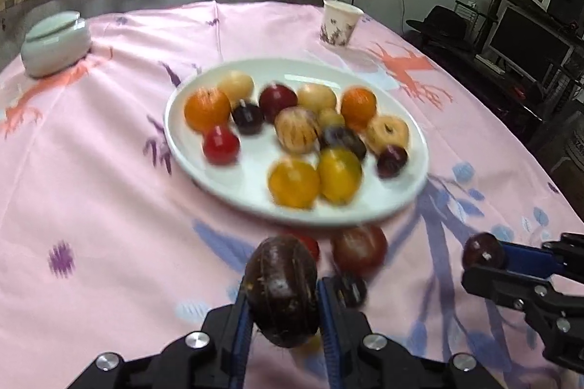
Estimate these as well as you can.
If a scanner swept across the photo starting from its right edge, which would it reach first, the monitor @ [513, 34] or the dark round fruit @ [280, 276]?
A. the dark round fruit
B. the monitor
B
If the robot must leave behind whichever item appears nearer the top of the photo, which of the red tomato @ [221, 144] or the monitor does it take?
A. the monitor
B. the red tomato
B
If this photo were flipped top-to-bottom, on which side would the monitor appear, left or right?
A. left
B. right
B
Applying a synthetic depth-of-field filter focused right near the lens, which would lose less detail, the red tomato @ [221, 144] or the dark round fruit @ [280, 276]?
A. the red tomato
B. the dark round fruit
B
